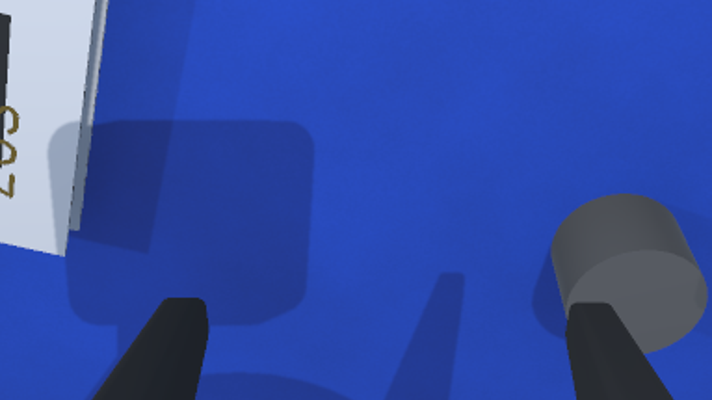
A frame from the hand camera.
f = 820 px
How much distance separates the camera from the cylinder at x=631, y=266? 0.172m.
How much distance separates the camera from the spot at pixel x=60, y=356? 0.223m.
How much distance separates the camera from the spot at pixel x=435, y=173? 0.185m.
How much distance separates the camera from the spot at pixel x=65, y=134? 0.171m.
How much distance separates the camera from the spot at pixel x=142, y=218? 0.196m.
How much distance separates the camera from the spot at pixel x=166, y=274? 0.205m.
